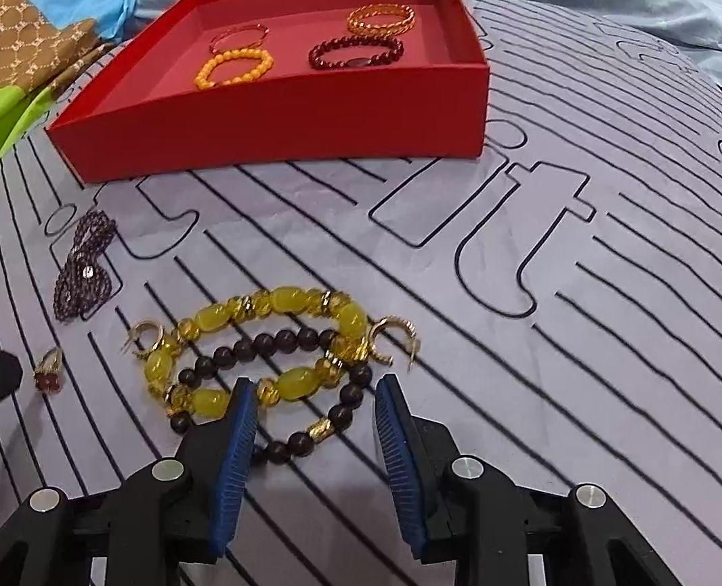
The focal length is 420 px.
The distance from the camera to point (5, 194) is 0.237 m.
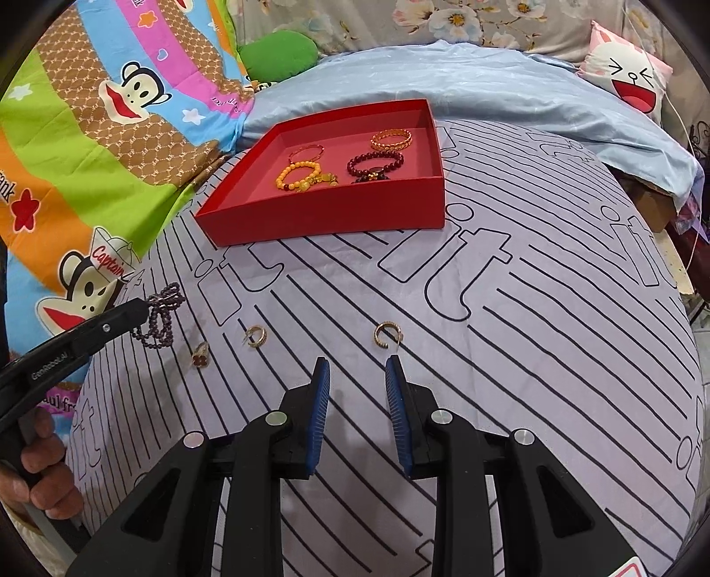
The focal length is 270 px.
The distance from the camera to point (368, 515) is 0.115 m.
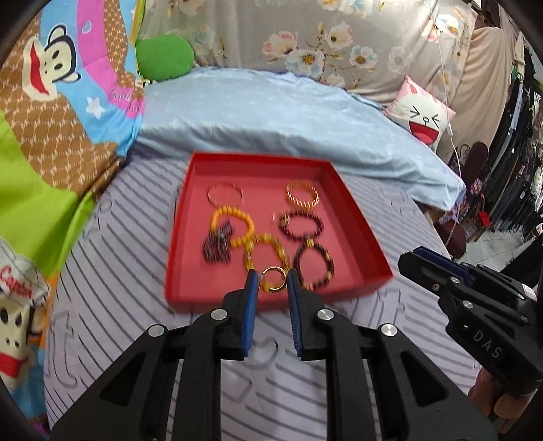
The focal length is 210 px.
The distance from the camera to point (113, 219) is 0.245 m.
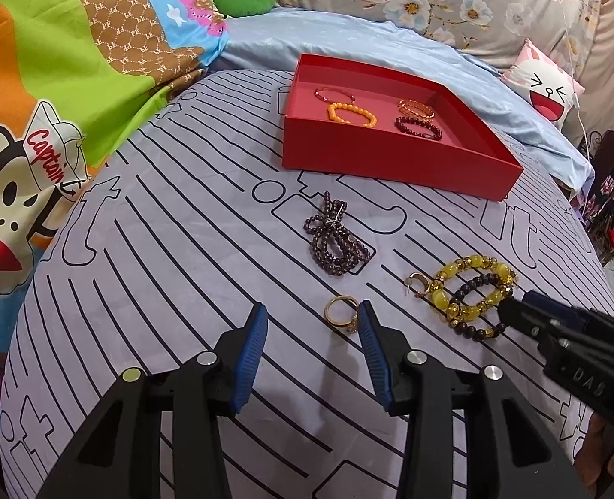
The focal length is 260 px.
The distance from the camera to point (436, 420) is 0.050 m.
